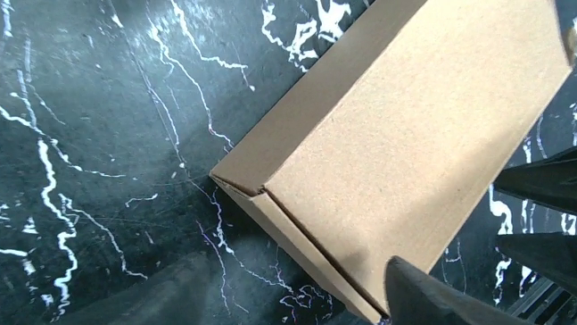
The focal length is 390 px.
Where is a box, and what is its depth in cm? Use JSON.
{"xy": [364, 167], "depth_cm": 15.2}
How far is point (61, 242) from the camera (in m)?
0.149
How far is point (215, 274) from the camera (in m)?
0.186
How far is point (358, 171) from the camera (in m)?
0.151
